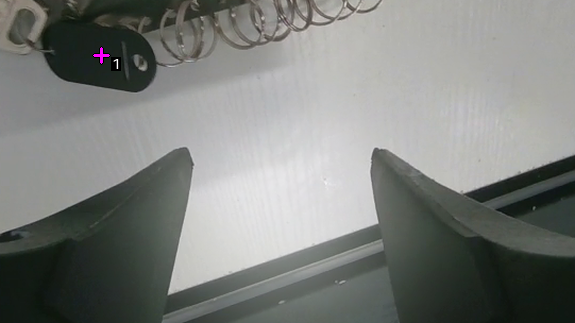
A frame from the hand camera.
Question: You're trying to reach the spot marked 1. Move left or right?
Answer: Left.

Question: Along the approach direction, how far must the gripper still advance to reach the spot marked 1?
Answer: 26 mm.

